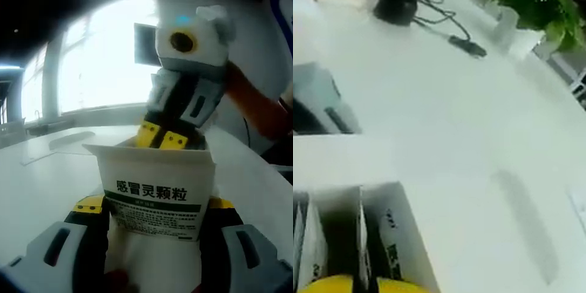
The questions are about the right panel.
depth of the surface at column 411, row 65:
35.6 cm
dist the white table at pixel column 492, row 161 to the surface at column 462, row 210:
9.5 cm
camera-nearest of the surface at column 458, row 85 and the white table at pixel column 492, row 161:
The white table at pixel column 492, row 161
